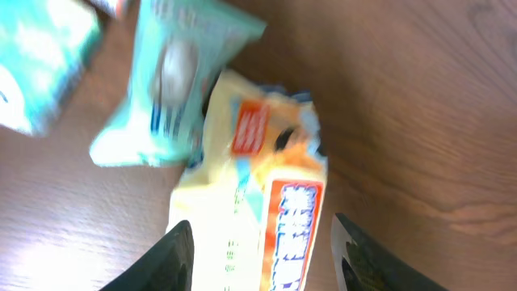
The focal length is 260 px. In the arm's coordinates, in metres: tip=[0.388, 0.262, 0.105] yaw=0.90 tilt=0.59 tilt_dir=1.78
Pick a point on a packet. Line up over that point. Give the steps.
Packet: at (51, 35)
Where the gripper would land: (215, 207)
Offset right in the picture: about -0.084 m
Offset up in the picture: about 0.093 m
Picture right, in the arm's axes = (cos(yaw), sin(yaw)) = (cos(0.90), sin(0.90)) = (0.622, 0.783)
Picture up, in the arm's axes = (-sin(yaw), cos(yaw)) = (-0.783, 0.622)
Move = offset right * picture right + offset up * picture up = -0.084 * (0.622, 0.783) + 0.093 * (-0.783, 0.622) = (-0.125, -0.008) m
Target = tip + move = (0.388, 0.262) + (-0.125, -0.008) = (0.263, 0.254) m
Length of the move = sqrt((-0.125)^2 + (-0.008)^2) = 0.125 m
Lined up already (within 0.02 m)? 0.125 >= 0.02, so no
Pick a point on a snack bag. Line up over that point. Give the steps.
Snack bag: at (195, 32)
Where the gripper would land: (215, 207)
Offset right in the picture: about -0.010 m
Offset up in the picture: about 0.104 m
Picture right, in the arm's axes = (cos(yaw), sin(yaw)) = (cos(0.90), sin(0.90)) = (0.622, 0.783)
Picture up, in the arm's axes = (-sin(yaw), cos(yaw)) = (-0.783, 0.622)
Move = offset right * picture right + offset up * picture up = -0.010 * (0.622, 0.783) + 0.104 * (-0.783, 0.622) = (-0.088, 0.057) m
Target = tip + move = (0.388, 0.262) + (-0.088, 0.057) = (0.300, 0.319) m
Length of the move = sqrt((-0.088)^2 + 0.057^2) = 0.105 m
Lined up already (within 0.02 m)? 0.105 >= 0.02, so no
